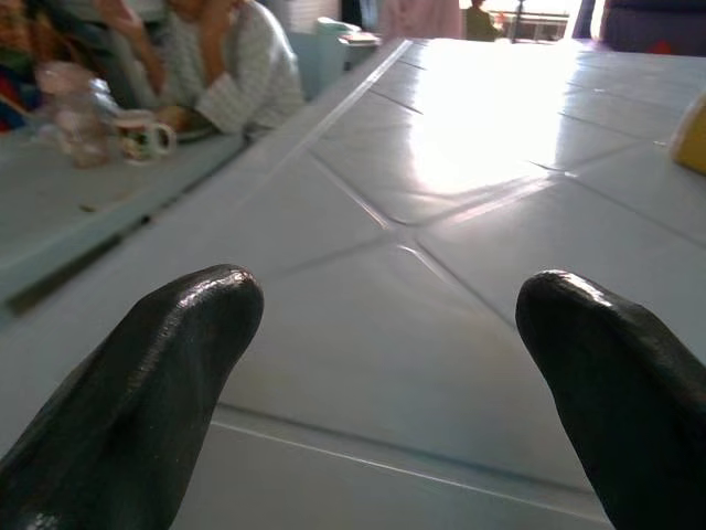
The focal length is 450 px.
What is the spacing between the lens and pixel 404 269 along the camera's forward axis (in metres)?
0.155

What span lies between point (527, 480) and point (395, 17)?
1141mm

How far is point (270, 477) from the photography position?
89 millimetres

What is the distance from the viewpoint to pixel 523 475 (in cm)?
9.2

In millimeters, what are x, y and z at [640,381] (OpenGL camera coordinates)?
(41, -17, -64)

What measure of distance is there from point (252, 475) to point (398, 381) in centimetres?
4.1

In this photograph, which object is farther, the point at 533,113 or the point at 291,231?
the point at 533,113

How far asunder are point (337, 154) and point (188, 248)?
11.5 centimetres

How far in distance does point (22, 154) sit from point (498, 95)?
3.055ft

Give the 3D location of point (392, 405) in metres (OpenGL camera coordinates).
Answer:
(0.009, -0.034, -0.107)

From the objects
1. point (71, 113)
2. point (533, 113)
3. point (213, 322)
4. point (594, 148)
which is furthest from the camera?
point (71, 113)

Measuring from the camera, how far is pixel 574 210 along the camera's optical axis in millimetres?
201

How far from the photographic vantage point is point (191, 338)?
0.072 meters

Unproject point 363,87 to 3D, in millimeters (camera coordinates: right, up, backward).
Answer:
(7, 153, -388)

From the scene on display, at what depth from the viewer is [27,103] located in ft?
3.468

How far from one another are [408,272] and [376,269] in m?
0.011

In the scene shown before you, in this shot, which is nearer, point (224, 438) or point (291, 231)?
point (224, 438)

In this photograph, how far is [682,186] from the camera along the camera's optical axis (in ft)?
0.766

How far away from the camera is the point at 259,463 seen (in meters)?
0.091

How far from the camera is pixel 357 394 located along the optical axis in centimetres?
10.9

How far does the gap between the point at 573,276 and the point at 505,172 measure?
0.159 meters

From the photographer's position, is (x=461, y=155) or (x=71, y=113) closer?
(x=461, y=155)

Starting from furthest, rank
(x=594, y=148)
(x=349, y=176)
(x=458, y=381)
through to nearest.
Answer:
(x=594, y=148)
(x=349, y=176)
(x=458, y=381)
